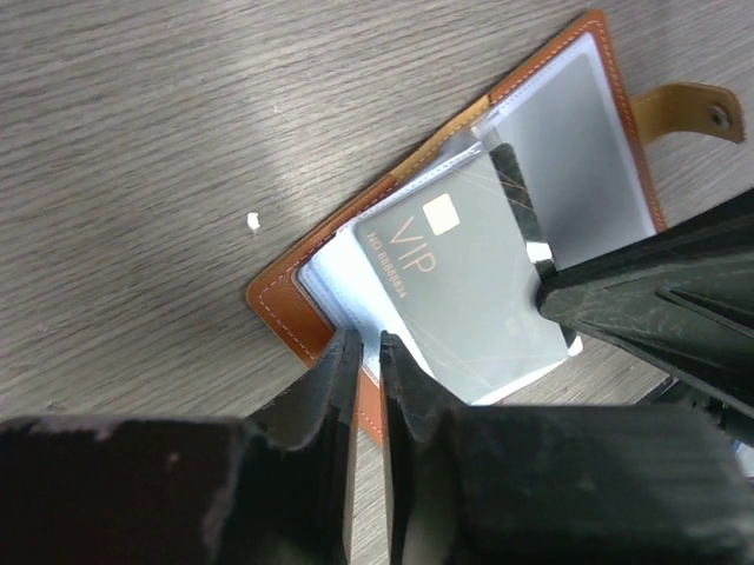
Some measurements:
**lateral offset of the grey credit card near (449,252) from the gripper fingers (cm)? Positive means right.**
2.6

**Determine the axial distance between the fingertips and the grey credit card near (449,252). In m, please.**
0.020

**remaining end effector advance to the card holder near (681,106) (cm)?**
8.0

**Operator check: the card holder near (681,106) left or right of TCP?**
right

